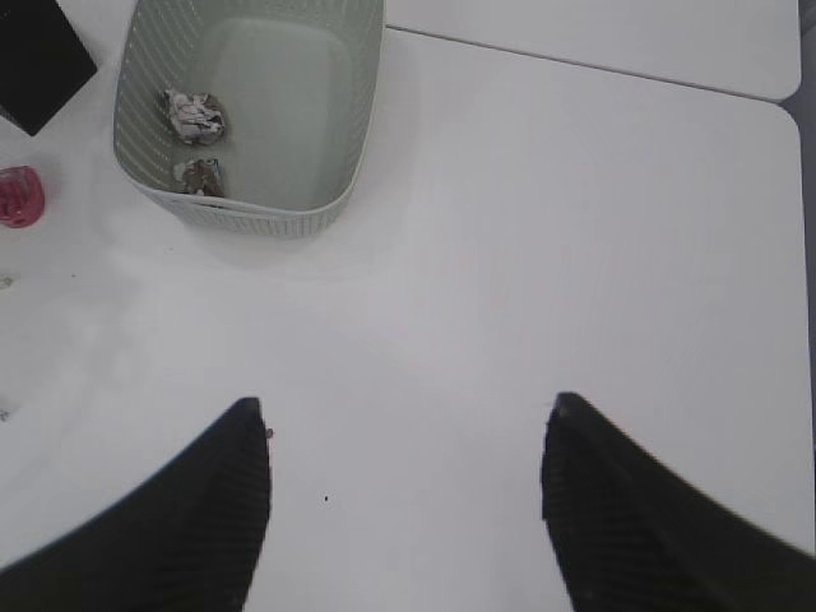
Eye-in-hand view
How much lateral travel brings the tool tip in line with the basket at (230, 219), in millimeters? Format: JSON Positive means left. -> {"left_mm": 107}
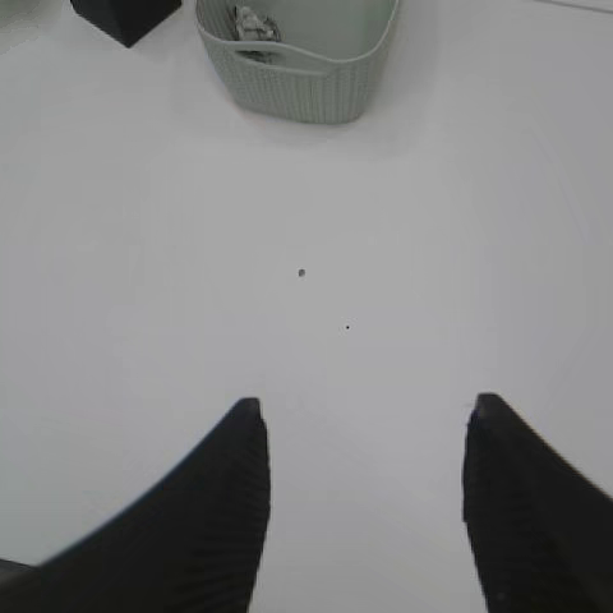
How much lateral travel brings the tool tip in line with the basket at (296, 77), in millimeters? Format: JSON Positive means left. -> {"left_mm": 44}
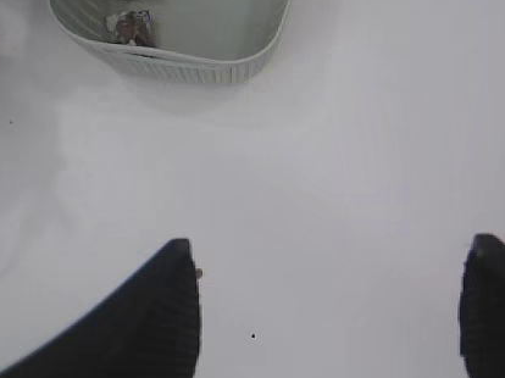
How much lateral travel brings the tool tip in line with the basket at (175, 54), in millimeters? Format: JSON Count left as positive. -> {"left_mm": 90}
